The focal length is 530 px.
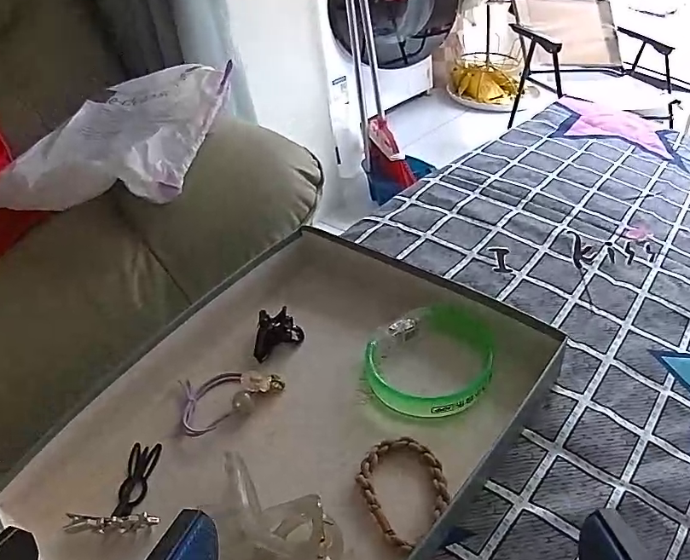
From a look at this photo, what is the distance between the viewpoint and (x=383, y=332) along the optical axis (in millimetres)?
316

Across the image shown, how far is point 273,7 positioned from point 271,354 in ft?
3.208

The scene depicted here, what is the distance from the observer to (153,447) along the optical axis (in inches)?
11.38

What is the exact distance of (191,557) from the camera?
9.3 cm

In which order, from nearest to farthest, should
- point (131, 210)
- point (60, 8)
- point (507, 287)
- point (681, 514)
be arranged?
point (681, 514), point (507, 287), point (131, 210), point (60, 8)

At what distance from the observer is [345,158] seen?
148.7 centimetres

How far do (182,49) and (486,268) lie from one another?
2.572ft

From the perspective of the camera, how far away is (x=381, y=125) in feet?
4.616

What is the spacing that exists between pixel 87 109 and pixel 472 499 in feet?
2.772

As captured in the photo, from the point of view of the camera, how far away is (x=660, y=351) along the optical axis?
296mm

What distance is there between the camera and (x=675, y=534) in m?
0.206

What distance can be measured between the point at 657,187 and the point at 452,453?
0.367 meters

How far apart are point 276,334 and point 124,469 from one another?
128mm

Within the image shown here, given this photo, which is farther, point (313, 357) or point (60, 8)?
point (60, 8)

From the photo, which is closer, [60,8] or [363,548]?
[363,548]

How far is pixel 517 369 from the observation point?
11.37 inches

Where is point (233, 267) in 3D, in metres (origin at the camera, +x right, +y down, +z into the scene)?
(-0.131, -0.017, 0.612)

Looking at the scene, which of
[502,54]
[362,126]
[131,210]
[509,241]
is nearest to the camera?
[509,241]

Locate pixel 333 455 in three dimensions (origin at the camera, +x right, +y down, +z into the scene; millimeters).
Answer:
(-7, 94, 271)

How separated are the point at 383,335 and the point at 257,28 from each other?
94.3 cm

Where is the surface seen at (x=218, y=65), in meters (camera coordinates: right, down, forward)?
(-0.240, -0.411, 0.915)

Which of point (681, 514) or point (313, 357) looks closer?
point (681, 514)

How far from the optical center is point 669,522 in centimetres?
21.1
